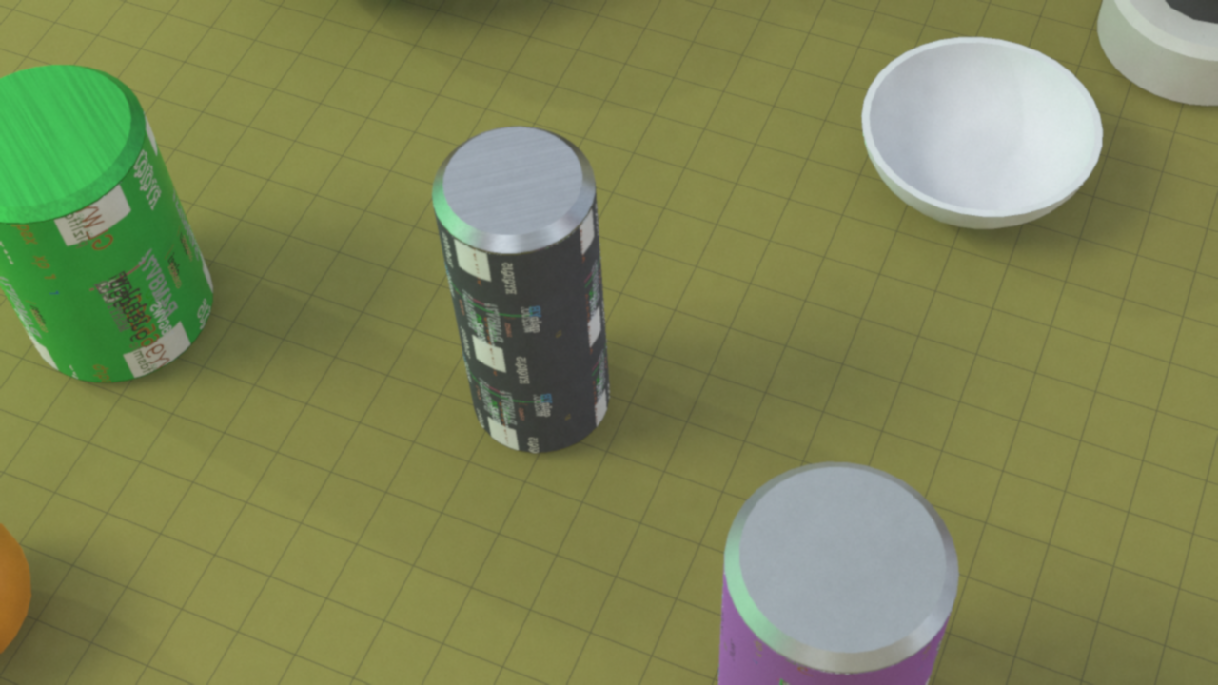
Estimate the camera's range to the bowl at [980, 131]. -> about 701mm
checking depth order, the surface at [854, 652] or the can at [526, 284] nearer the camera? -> the surface at [854, 652]
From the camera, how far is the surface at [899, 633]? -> about 448mm
